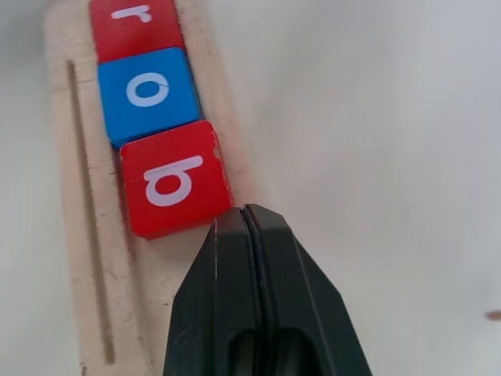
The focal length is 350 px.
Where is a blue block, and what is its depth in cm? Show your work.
Position in the image: (148, 98)
Edge pixels: (103, 107), (194, 86)
Size in the image = sqrt((194 - 103)**2 + (107 - 86)**2) = 93 px
Actual size ~ 3.2 cm
Depth = focal length * actual size / size in the image = 350 * 3.2 / 93 = 12.0 cm
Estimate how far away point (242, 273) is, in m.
0.065
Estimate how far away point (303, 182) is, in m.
0.115
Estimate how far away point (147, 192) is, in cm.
10.5
